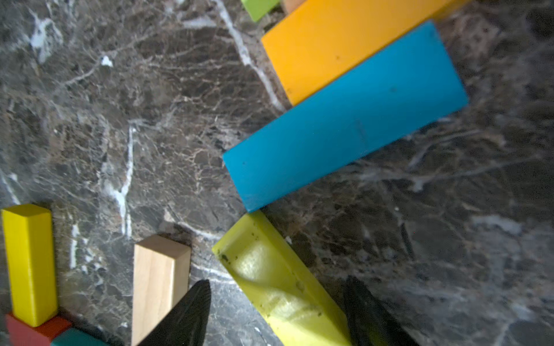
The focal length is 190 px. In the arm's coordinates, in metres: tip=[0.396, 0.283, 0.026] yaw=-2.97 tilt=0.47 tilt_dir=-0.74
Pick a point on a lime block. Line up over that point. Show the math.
Lime block: pixel (257, 255)
Going straight down, the gripper lands at: (275, 288)
Error right in the image ≈ -0.007 m
Error up in the image ≈ 0.017 m
Image right, in the arm's axes = (cos(yaw), sin(yaw)) = (cos(-2.97), sin(-2.97)) = (-0.985, -0.171)
Image up, in the arm's axes = (-sin(yaw), cos(yaw)) = (0.171, -0.985)
Move = error right × image right + error up × image up = -0.007 × (-0.985, -0.171) + 0.017 × (0.171, -0.985) = (0.010, -0.016) m
New position = tip + move = (0.396, 0.283) + (0.010, -0.016) = (0.406, 0.267) m
Length of the move = √(0.010² + (-0.016)²) = 0.019 m
Lined up before the move (within 0.02 m)? 0.019 < 0.02, so yes
